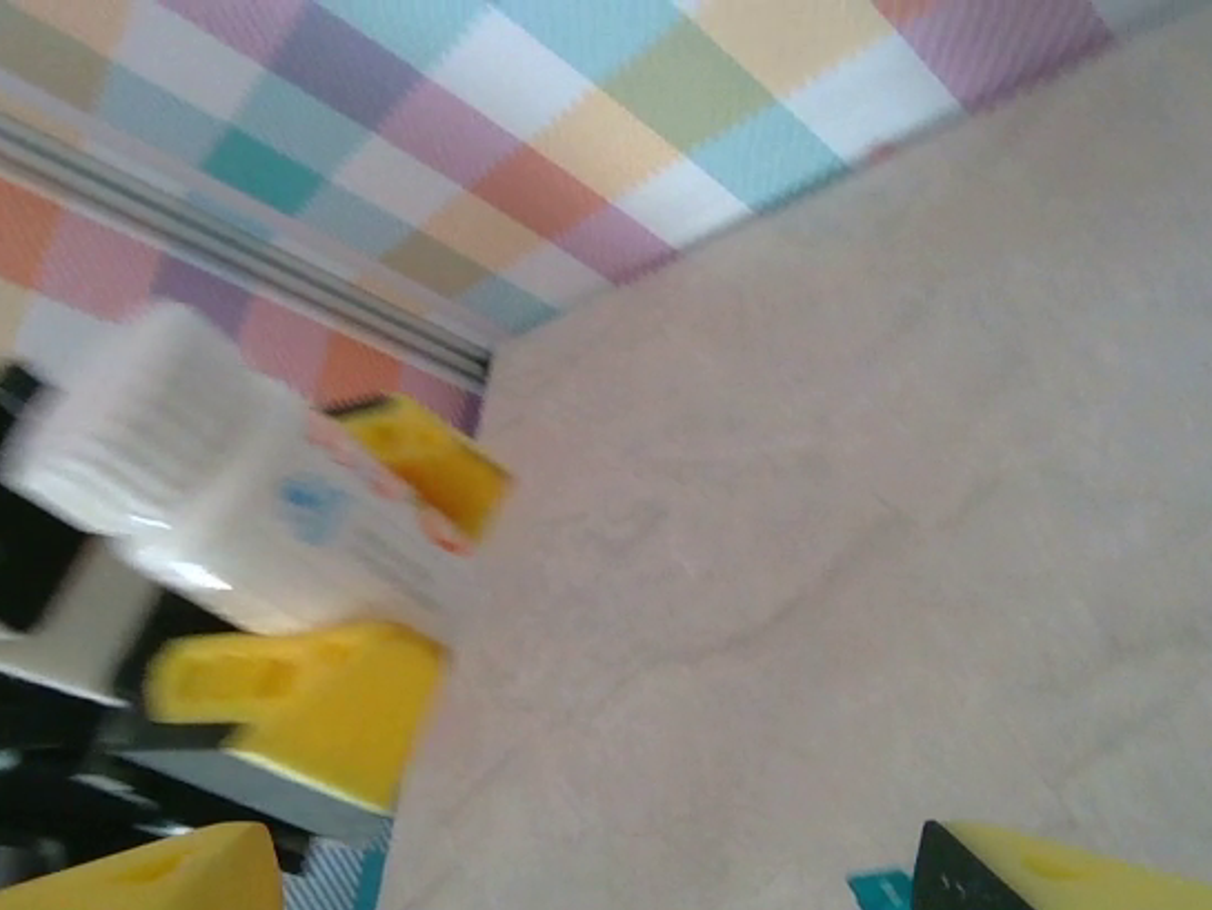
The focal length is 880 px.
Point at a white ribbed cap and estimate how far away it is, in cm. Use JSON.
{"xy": [112, 450], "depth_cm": 13.8}
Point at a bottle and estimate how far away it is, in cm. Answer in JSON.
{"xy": [181, 455], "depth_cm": 14.3}
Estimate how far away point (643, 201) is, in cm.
70.7
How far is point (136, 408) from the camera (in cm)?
13.9
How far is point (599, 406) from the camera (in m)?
0.78
